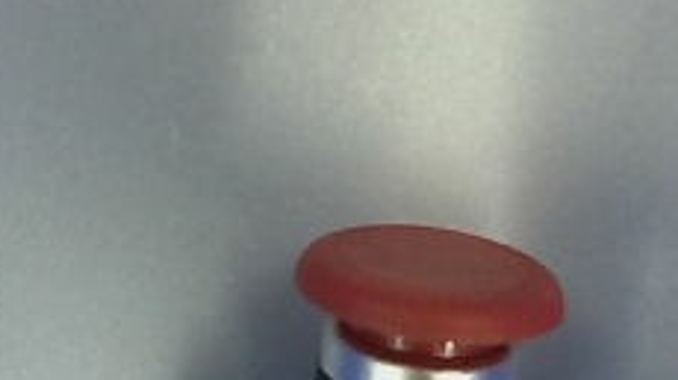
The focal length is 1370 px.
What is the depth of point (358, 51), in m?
0.210
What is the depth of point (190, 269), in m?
0.219
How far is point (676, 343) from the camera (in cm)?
22.3
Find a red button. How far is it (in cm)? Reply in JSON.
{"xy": [428, 296], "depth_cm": 19.1}
